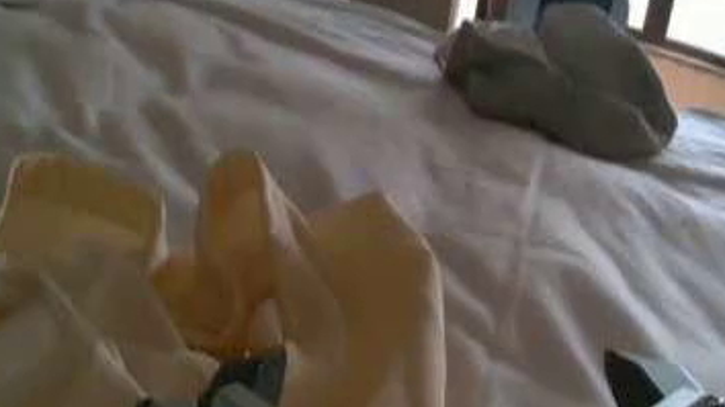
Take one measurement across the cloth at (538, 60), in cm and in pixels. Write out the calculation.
Real size ≈ 33.4 cm
Endpoints: (456, 30), (675, 112)
Size in pixels = √((675 - 456)² + (112 - 30)²) = 234 px
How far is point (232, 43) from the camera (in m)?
0.846
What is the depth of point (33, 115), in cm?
51.3
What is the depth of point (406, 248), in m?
0.344
